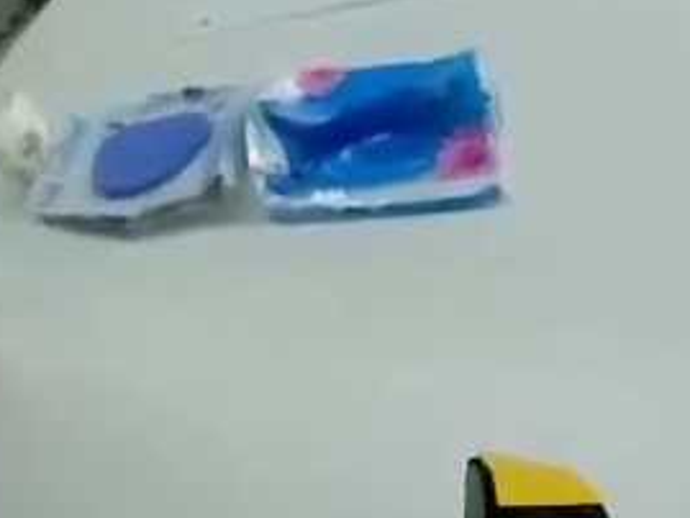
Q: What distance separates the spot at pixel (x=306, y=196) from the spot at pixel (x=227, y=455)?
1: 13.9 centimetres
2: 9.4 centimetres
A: 1
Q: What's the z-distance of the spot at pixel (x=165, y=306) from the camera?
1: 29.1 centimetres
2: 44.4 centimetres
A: 1
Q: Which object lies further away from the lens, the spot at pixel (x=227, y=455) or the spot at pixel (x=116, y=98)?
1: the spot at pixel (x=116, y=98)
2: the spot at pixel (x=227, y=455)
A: 1
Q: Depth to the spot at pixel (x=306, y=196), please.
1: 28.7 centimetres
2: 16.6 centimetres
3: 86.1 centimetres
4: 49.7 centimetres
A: 1
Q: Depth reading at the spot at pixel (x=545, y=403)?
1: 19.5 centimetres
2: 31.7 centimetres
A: 1
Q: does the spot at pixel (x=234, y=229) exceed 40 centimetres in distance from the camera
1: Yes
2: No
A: 2
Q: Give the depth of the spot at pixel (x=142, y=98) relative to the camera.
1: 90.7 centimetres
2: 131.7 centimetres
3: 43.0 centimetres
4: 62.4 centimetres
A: 3
